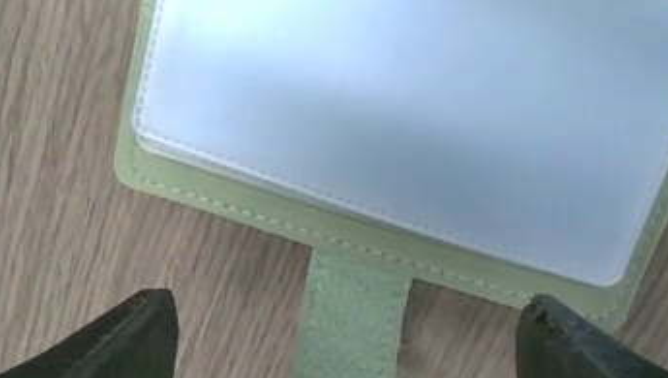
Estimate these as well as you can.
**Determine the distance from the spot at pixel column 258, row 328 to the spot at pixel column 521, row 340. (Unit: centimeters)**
6.6

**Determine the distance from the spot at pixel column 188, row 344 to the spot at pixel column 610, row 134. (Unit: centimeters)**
10.3

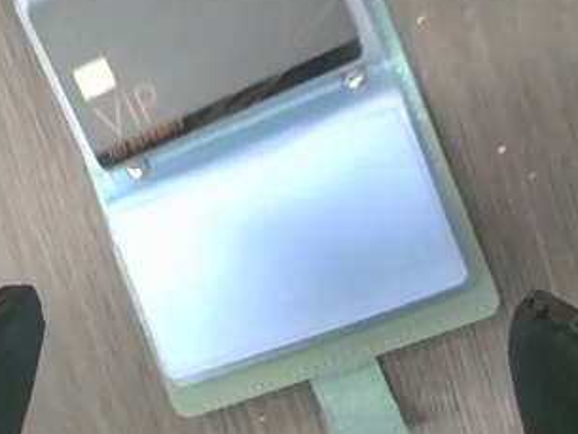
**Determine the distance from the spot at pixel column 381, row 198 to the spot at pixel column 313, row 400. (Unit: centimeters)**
7.0

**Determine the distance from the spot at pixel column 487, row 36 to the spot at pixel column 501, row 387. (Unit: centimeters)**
10.4

